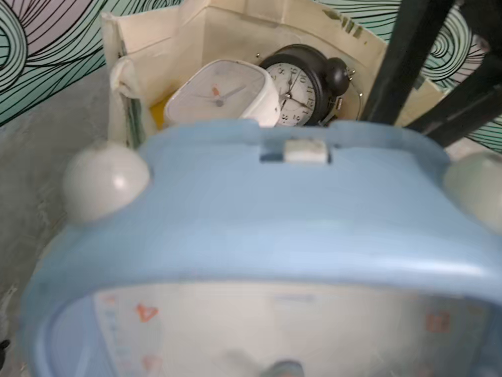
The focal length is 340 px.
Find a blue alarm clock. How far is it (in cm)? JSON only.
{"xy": [294, 231], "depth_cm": 4.5}
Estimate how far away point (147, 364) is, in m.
0.06
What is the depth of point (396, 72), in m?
0.10
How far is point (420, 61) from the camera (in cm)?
9.8
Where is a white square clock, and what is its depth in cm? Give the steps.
Location: (226, 96)
Endpoints: (173, 94), (277, 92)
Span in the image = √((277 − 173)² + (94 − 92)²) = 104 px
Real span ≈ 10.0 cm
Depth = focal length × real span ÷ span in the image = 340 × 10.0 ÷ 104 = 32.7 cm
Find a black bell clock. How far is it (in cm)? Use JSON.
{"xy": [299, 84], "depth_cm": 34.4}
